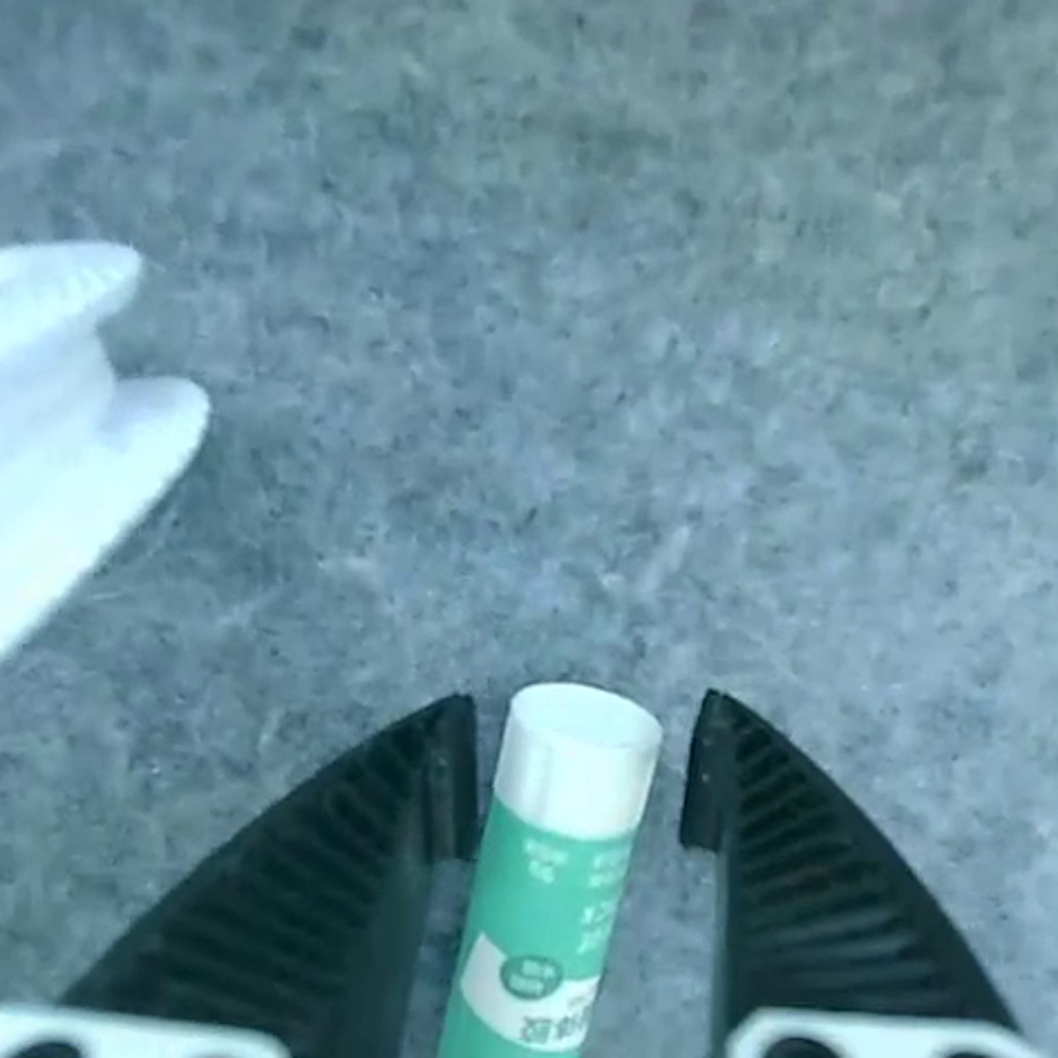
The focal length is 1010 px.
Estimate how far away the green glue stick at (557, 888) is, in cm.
13.1
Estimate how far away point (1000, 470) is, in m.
0.127
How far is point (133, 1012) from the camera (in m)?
0.077
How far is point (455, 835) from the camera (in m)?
0.127
